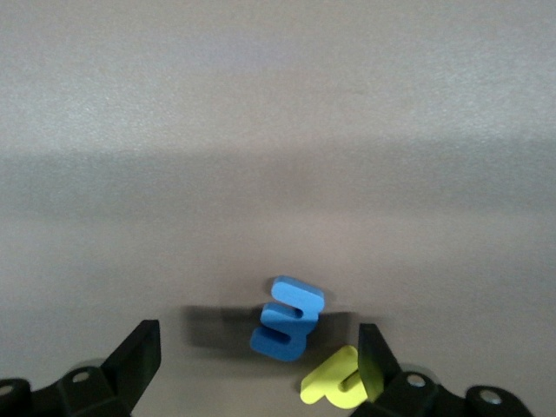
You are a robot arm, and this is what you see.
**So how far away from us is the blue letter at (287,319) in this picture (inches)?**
5.8 in from the camera.

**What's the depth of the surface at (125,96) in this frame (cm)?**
Estimated at 14.1 cm.

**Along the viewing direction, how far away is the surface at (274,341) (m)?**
Somewhere near 0.149 m.

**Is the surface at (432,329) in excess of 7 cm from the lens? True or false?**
true

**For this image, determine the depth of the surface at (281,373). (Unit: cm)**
About 16.3 cm from the camera.

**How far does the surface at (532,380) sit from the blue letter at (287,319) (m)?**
It comes to 0.118 m.

